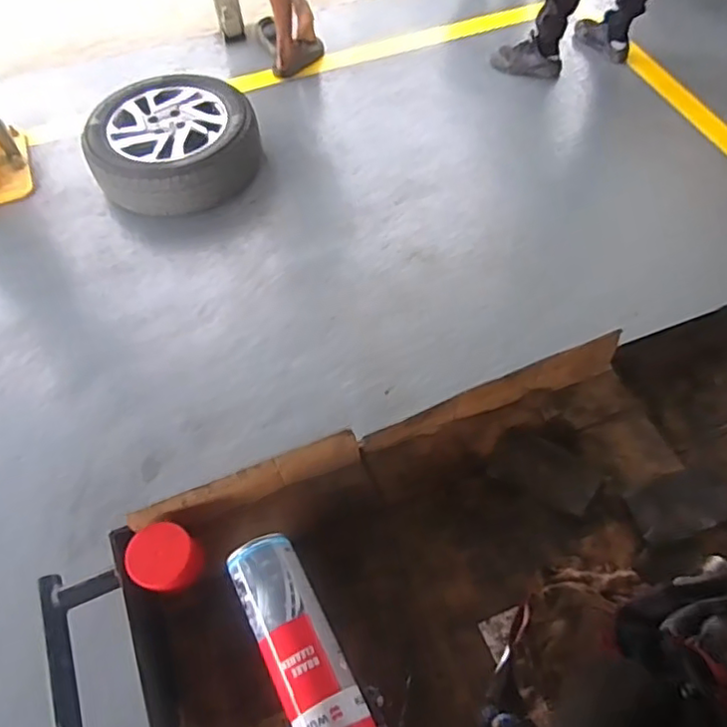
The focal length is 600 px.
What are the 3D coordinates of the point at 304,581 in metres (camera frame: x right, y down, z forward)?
(-0.059, 0.215, 0.580)

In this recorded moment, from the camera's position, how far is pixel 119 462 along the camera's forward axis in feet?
5.368

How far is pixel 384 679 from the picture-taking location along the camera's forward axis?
556mm

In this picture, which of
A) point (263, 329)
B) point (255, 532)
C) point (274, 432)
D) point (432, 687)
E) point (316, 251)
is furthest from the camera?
point (316, 251)

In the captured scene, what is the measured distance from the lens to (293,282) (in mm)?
2068

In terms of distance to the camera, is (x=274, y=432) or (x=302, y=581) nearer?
(x=302, y=581)

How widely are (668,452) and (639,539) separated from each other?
118 millimetres

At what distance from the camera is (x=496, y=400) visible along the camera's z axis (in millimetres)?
692

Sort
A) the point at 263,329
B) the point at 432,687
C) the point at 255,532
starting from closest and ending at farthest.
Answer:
the point at 432,687 < the point at 255,532 < the point at 263,329

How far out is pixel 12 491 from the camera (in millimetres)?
1564

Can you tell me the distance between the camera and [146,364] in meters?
1.850

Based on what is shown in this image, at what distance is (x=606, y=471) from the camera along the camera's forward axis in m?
0.669

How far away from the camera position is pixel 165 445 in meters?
1.664

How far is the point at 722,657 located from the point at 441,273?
1.729 meters

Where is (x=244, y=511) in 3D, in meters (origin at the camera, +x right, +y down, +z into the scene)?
(-0.135, 0.168, 0.670)

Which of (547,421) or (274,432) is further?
(274,432)

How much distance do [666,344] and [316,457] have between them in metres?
0.476

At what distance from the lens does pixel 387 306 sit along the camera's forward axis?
1.939m

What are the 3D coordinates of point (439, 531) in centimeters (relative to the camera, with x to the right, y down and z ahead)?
(8.2, 18.1, 63.3)

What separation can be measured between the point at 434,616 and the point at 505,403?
256 millimetres

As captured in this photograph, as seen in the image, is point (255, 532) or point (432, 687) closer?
point (432, 687)

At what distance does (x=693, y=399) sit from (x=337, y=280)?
1.446m

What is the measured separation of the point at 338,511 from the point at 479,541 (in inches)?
6.17
